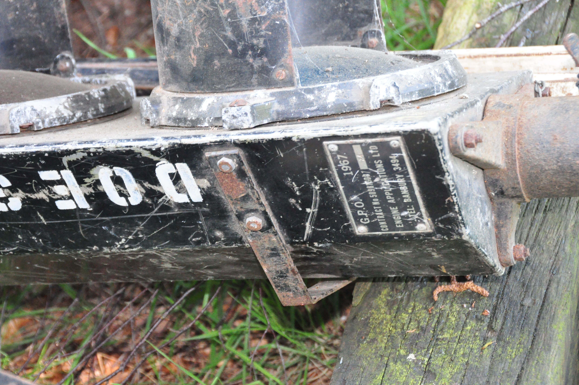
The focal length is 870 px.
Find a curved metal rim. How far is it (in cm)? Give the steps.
Position in the image: (303, 97)
Edges: (143, 117), (465, 76)
Size in the image = sqrt((465 - 143)^2 + (117 - 76)^2) = 325 px
Physical size: about 21.5 cm
Depth = focal length * physical size / size in the image = 870 * 21.5 / 325 = 57.6 cm
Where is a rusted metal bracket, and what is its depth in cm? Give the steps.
Position in the image: (264, 231)
Edges: (214, 152), (310, 304)
Size in the image = sqrt((310 - 214)^2 + (304 - 152)^2) = 180 px
Physical size: about 12.1 cm
Depth = focal length * physical size / size in the image = 870 * 12.1 / 180 = 58.5 cm
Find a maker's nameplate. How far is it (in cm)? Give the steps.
Position in the image: (378, 186)
Edges: (346, 141), (410, 231)
Size in the image = sqrt((410 - 346)^2 + (231 - 141)^2) = 110 px
Physical size: about 6.9 cm
Depth = focal length * physical size / size in the image = 870 * 6.9 / 110 = 54.6 cm
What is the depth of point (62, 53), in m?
0.866
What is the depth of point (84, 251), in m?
0.632
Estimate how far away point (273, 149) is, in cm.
54.4
